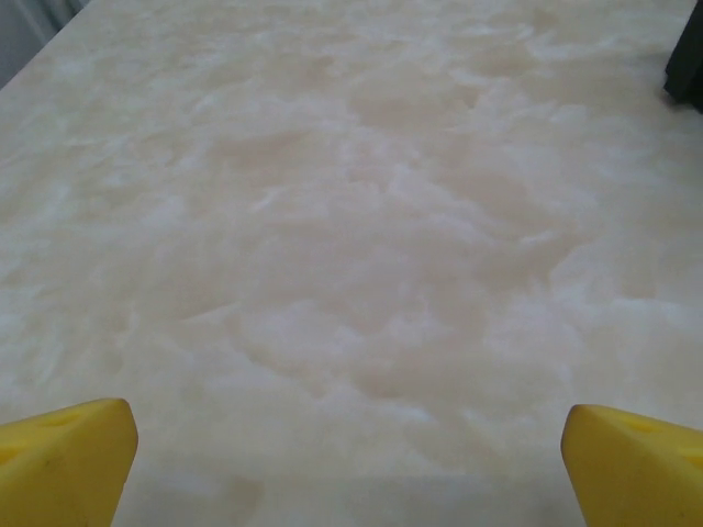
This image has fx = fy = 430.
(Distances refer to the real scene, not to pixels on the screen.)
The Euclidean distance from pixel (x=280, y=366) to pixel (x=667, y=178) measures 17.4 centimetres.
Of pixel (x=280, y=366) and pixel (x=446, y=133), the one sitting further away is pixel (x=446, y=133).
The range from the camera to pixel (x=143, y=507) is 12.7 centimetres.
